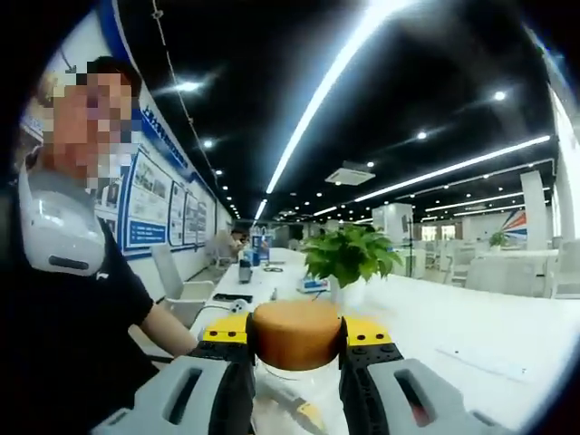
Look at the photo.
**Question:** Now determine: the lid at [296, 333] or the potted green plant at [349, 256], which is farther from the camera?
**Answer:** That would be the potted green plant.

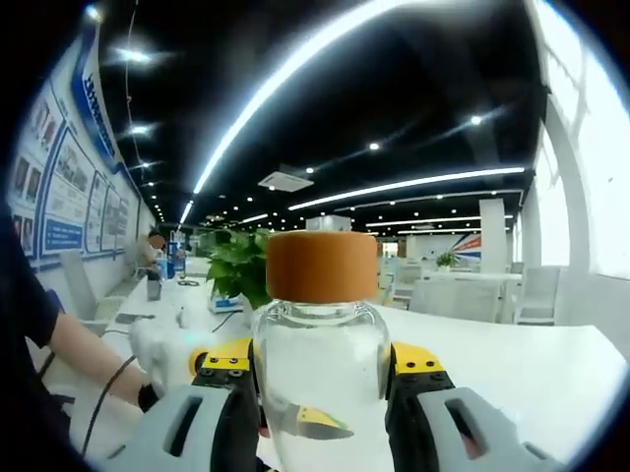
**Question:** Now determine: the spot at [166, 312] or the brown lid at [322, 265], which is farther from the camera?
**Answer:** That would be the spot at [166, 312].

